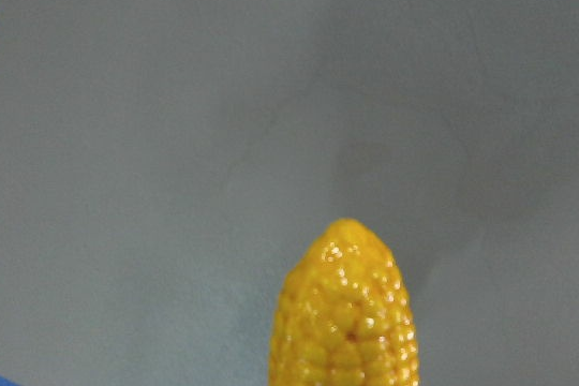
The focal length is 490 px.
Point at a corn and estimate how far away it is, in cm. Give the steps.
Position in the image: (344, 349)
Opposite edges: (270, 337), (415, 337)
Span in the image = 415 − 270 = 145 px
Physical span ≈ 4.4 cm
Distance from the camera = focal length × physical span ÷ span in the image = 490 × 4.4 ÷ 145 = 14.9 cm
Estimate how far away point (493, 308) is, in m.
0.214
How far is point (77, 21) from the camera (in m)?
0.205
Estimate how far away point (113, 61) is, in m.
0.208
